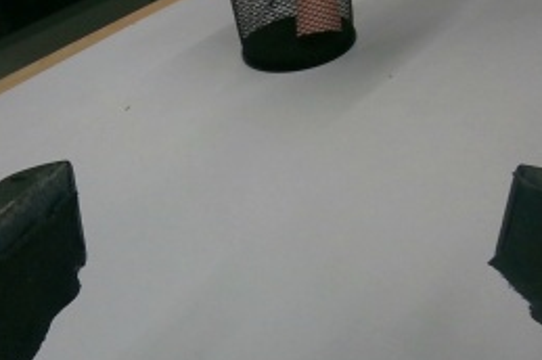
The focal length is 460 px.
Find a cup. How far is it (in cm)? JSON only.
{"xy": [289, 5], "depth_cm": 29.4}
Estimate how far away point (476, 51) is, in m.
0.278
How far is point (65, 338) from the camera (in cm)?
18.0
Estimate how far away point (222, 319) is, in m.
0.171
